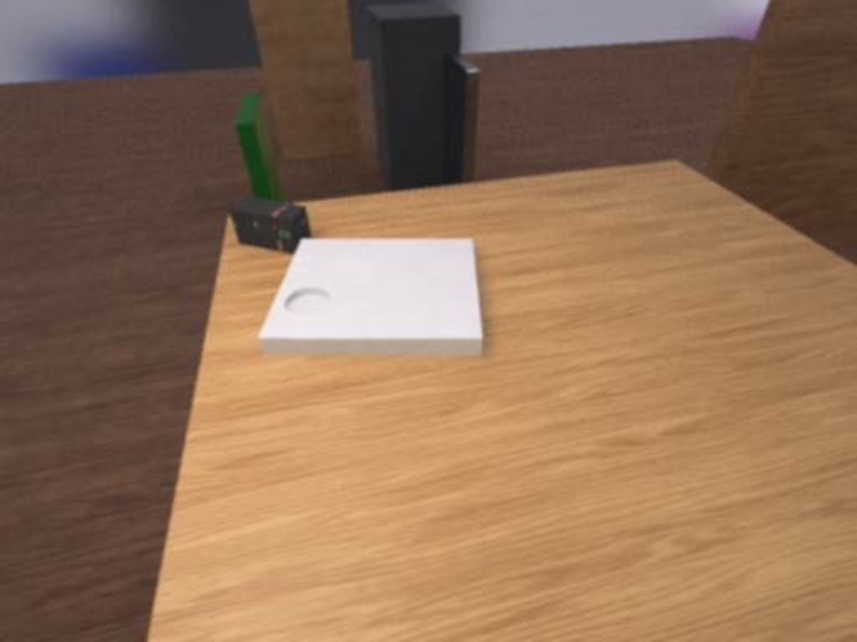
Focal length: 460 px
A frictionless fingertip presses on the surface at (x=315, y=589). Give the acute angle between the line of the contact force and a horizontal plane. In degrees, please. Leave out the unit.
90
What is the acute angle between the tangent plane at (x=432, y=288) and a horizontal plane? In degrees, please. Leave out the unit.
0
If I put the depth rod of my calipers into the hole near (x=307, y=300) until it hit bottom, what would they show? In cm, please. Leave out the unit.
1
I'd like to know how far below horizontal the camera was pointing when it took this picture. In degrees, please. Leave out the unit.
40
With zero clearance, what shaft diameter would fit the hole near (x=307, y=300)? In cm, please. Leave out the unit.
5
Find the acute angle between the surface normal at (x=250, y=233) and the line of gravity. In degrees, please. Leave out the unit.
90
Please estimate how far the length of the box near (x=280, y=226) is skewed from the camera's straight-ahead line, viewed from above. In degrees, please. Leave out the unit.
70
